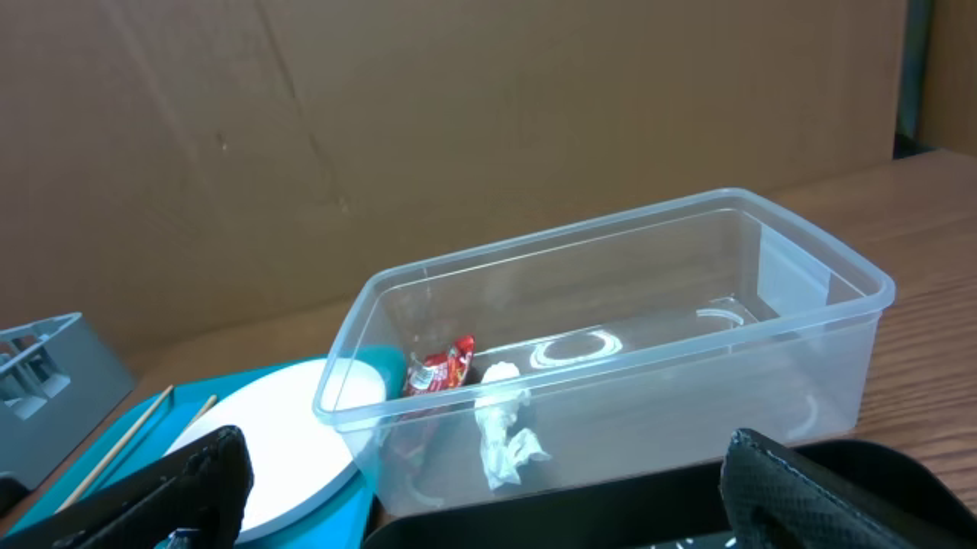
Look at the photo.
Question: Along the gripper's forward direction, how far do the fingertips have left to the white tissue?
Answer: Close to 143 millimetres.

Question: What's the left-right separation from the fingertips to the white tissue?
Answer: From here, 13 millimetres right.

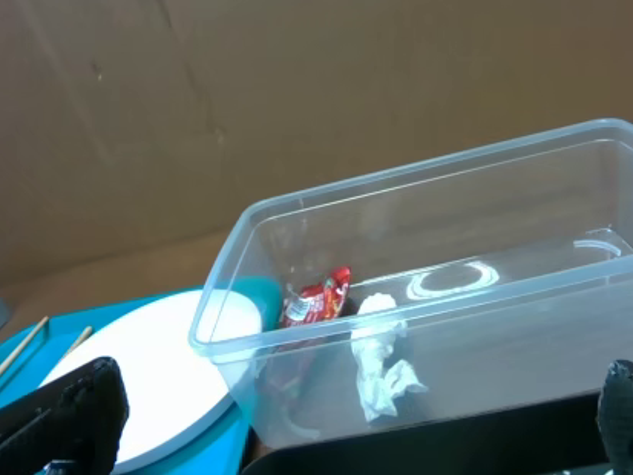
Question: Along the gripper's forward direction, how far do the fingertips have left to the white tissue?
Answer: Close to 143 millimetres.

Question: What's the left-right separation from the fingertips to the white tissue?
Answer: From here, 13 millimetres right.

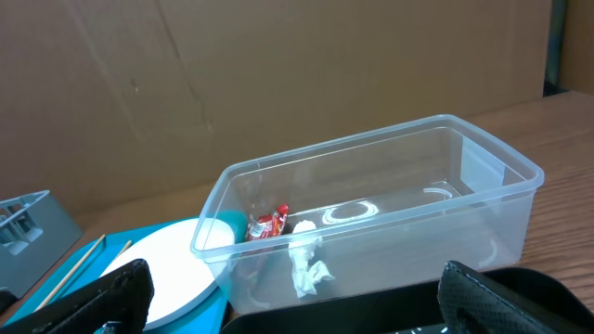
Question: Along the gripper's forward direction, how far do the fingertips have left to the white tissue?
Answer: Close to 148 millimetres.

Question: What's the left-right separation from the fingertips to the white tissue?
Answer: From here, 13 millimetres right.

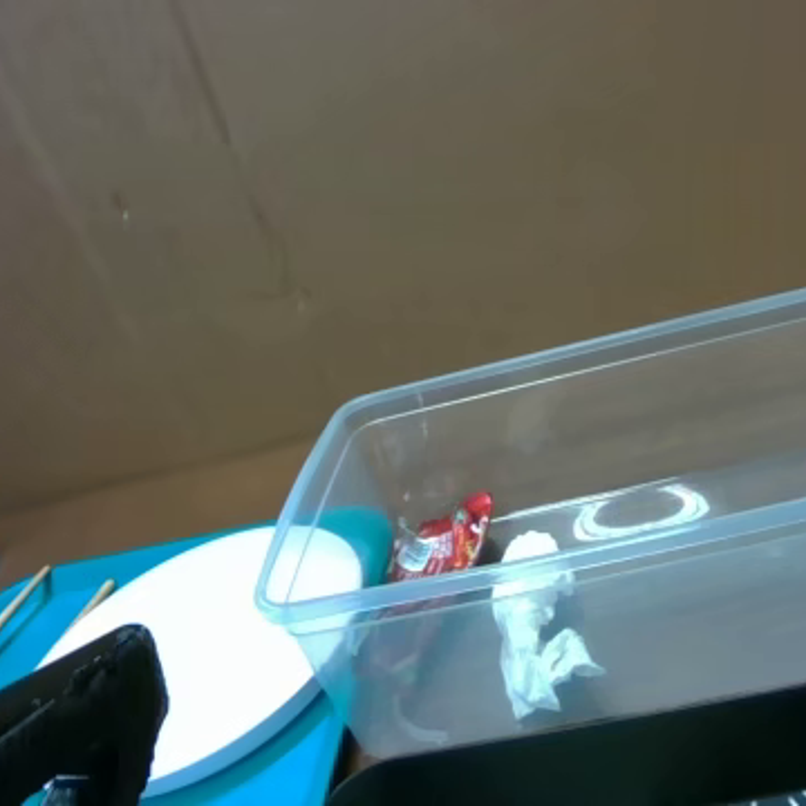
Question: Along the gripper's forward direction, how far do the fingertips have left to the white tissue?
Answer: Close to 147 millimetres.

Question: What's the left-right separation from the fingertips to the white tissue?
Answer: From here, 13 millimetres right.

